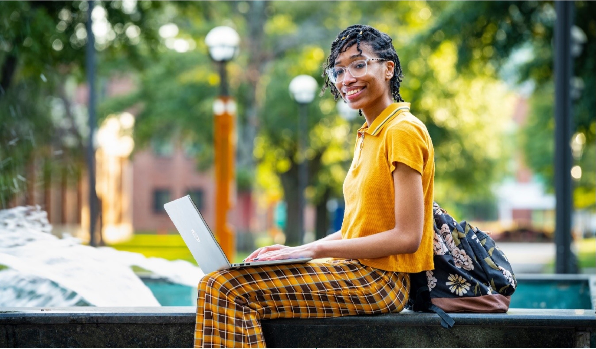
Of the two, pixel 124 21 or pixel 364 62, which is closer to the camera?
pixel 364 62

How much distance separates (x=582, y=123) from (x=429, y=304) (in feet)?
41.7

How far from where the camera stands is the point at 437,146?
83.3 feet

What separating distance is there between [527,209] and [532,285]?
59.4 metres

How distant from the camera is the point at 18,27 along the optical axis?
1193cm

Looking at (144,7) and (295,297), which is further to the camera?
(144,7)

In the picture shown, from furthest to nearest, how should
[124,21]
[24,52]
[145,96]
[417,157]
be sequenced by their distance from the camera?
[145,96] > [124,21] > [24,52] > [417,157]

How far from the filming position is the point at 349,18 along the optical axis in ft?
87.1

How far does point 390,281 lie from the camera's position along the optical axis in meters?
3.01

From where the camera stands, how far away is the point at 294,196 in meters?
29.2

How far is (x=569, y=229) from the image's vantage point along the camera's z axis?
6965 mm

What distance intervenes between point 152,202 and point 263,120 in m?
22.1

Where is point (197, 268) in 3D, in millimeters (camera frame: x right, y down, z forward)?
(-682, 631, 4945)

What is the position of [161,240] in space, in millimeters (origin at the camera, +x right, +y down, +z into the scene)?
(-6660, 3227, 35750)

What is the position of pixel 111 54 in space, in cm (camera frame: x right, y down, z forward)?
(-427, -275, 1678)

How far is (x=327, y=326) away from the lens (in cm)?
304

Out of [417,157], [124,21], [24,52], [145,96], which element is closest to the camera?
[417,157]

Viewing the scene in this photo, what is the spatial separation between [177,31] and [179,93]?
2407 millimetres

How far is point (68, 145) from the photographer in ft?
86.4

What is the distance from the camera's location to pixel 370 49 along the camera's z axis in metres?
3.07

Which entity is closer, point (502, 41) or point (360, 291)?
point (360, 291)

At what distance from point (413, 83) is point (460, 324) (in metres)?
20.2

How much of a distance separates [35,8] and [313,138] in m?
15.1
